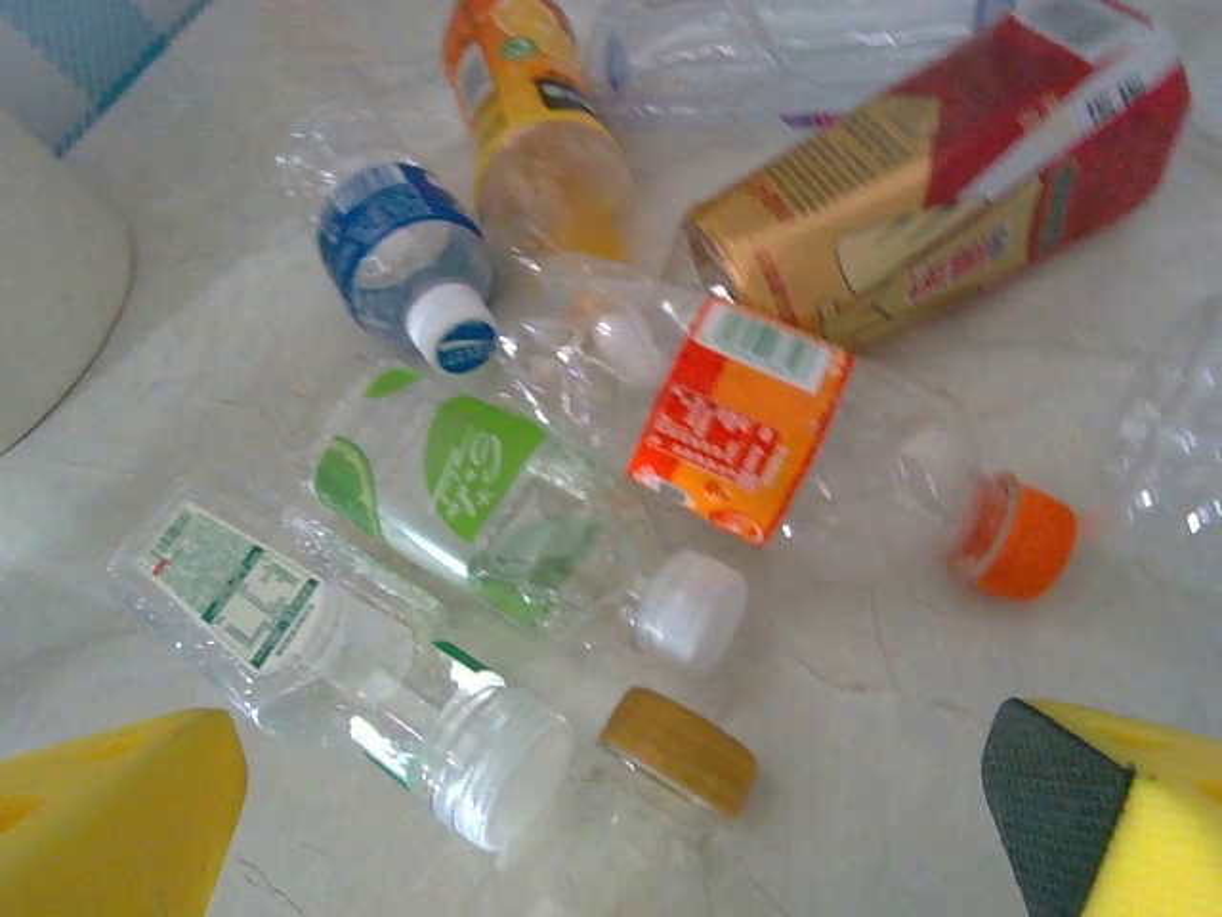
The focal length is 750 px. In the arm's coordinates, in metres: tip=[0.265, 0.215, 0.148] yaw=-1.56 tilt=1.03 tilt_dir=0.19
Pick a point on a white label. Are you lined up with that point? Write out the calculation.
White label: pixel (249, 593)
Going straight down, the gripper lands at: (760, 836)
Gap right in the image ≈ -0.138 m
Gap up in the image ≈ 0.065 m
Image right, in the arm's axes = (cos(yaw), sin(yaw)) = (cos(-1.56), sin(-1.56)) = (0.011, -1.000)
Image up, in the arm's axes = (-sin(yaw), cos(yaw)) = (1.000, 0.011)
Move = gap right · image right + gap up · image up = -0.138 · (0.011, -1.000) + 0.065 · (1.000, 0.011) = (0.063, 0.139) m
Target = tip + move = (0.265, 0.215) + (0.063, 0.139) = (0.328, 0.354) m
Length of the move = √(0.063² + 0.139²) = 0.153 m
Lined up (within 0.02 m)? 0.153 ≥ 0.02, so no
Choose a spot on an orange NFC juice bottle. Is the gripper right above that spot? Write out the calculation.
Orange NFC juice bottle: pixel (554, 182)
Going straight down, the gripper lands at: (760, 836)
Gap right in the image ≈ -0.043 m
Gap up in the image ≈ 0.214 m
Image right, in the arm's axes = (cos(yaw), sin(yaw)) = (cos(-1.56), sin(-1.56)) = (0.011, -1.000)
Image up, in the arm's axes = (-sin(yaw), cos(yaw)) = (1.000, 0.011)
Move = gap right · image right + gap up · image up = -0.043 · (0.011, -1.000) + 0.214 · (1.000, 0.011) = (0.214, 0.045) m
Target = tip + move = (0.265, 0.215) + (0.214, 0.045) = (0.479, 0.260) m
Length of the move = √(0.214² + 0.045²) = 0.219 m
Lined up (within 0.02 m)? 0.219 ≥ 0.02, so no
